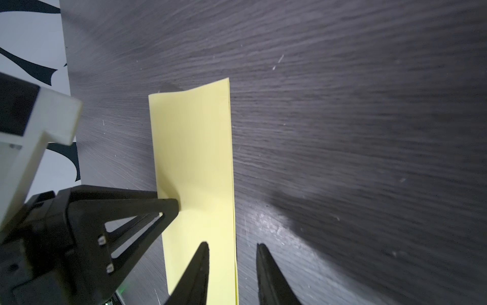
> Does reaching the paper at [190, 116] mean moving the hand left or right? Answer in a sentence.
To grasp the paper at [190, 116], the jaws have to slide left.
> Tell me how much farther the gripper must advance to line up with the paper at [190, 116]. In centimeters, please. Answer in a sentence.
Along the tool axis, the paper at [190, 116] sits beyond the tool tip by 8.7 centimeters.
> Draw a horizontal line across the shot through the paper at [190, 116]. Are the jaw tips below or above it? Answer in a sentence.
In the shot, the jaw tips are below the paper at [190, 116].
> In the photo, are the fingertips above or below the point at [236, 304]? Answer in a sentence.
In the photo, the fingertips are above the point at [236, 304].
